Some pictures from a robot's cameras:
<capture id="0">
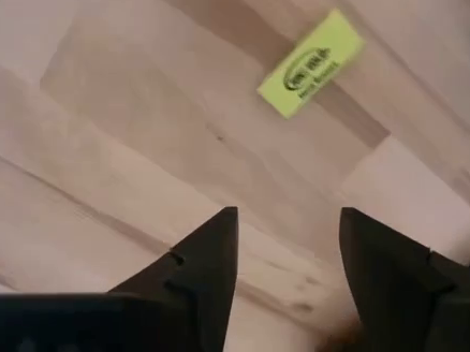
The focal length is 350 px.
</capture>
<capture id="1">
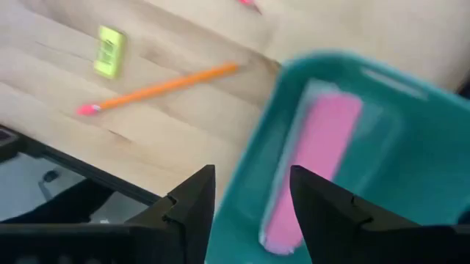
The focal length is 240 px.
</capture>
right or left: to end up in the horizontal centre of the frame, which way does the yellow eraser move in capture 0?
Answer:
left
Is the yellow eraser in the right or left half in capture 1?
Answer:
left
